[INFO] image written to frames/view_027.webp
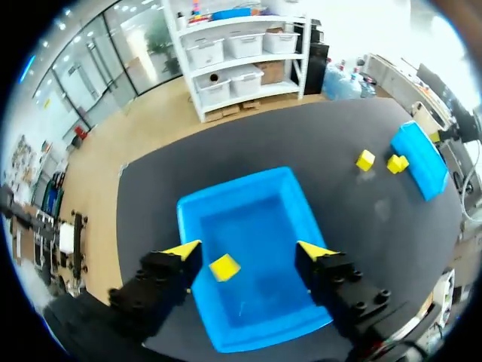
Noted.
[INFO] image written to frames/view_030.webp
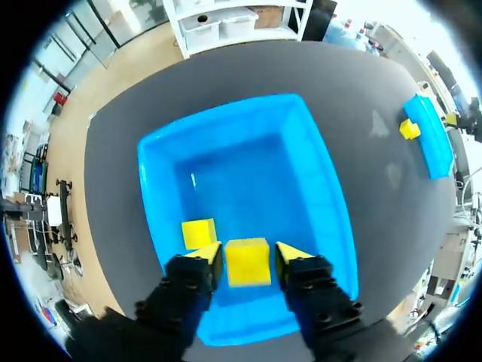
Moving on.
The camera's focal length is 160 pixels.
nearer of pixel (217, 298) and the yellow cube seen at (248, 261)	the yellow cube seen at (248, 261)
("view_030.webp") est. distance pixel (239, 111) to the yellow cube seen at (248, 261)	12.5 centimetres
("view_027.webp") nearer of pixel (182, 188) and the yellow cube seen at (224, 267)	the yellow cube seen at (224, 267)
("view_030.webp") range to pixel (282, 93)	21.6 centimetres
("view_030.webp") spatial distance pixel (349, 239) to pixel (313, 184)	7.1 centimetres
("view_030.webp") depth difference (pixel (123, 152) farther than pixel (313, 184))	3.7 centimetres
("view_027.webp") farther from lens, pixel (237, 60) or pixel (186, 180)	pixel (237, 60)
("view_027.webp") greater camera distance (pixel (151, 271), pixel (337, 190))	pixel (337, 190)
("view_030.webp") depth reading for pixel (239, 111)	13.6 centimetres
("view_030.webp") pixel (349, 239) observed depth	12.0 centimetres
